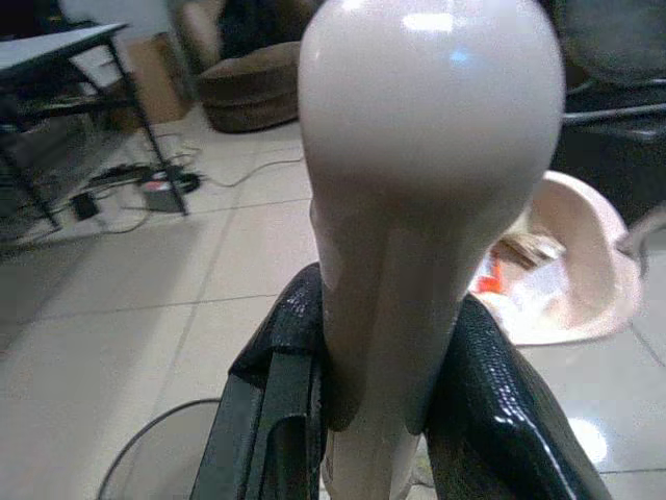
is the camera less than 44 in away from the point at 129,449
True or false?
Answer: true
Measure how far the point at 189,321 and the point at 485,343 are from each other. Use inches.
Answer: From the point at 189,321 to the point at 485,343 it is 44.5 in.
camera to the point at 398,470 longer than camera to the point at 392,344? True or false?
Answer: true
How far back from the lens is the point at 189,321, in inches?
Answer: From the viewpoint of this photo, the point at 189,321 is 43.8 in away.
